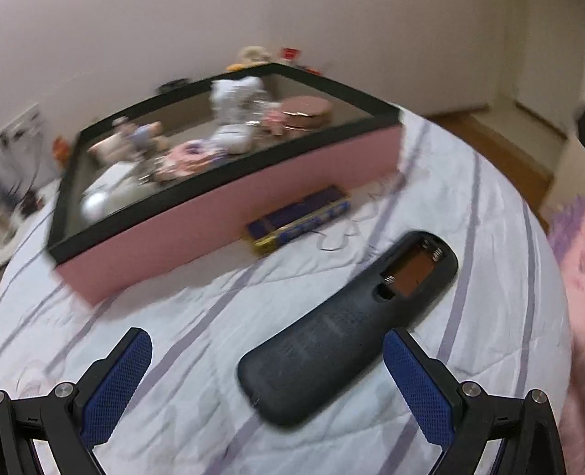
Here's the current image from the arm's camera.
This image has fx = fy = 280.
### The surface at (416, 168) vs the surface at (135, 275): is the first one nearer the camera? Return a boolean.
false

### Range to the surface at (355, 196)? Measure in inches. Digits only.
8.5

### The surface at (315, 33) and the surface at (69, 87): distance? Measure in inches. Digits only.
42.8

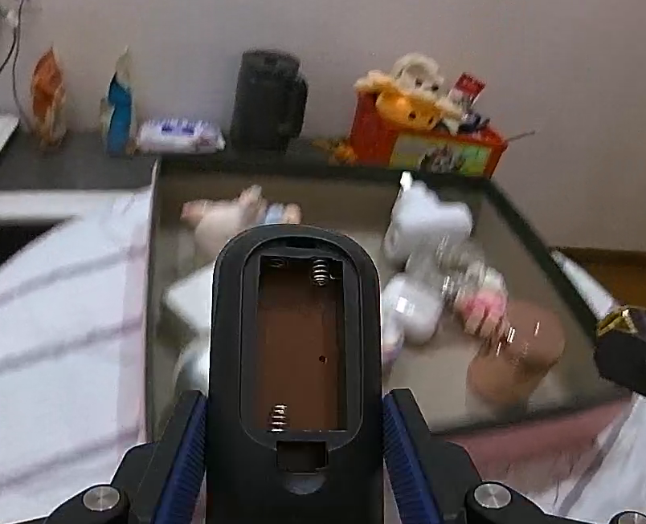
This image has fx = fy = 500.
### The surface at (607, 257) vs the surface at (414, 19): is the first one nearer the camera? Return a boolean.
false

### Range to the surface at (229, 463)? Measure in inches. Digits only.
4.0

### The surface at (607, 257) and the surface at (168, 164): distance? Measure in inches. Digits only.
81.3

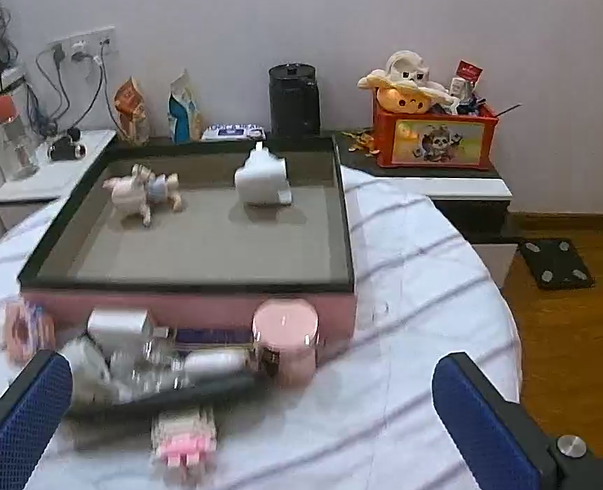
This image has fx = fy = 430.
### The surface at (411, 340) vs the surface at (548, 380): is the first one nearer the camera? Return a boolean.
true

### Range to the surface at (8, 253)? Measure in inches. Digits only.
16.3

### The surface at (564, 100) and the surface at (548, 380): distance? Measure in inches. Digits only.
35.5

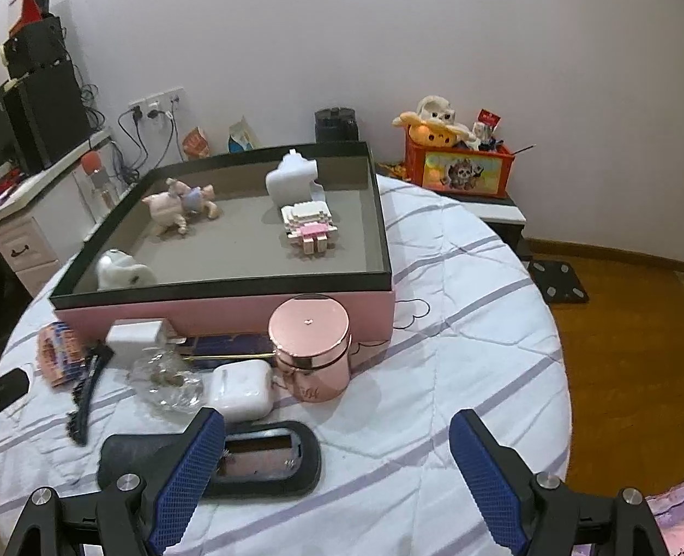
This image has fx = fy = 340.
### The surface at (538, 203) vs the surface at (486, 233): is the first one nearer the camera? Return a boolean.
false

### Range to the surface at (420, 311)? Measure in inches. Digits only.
9.6

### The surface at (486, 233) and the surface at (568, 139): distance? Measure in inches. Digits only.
46.7

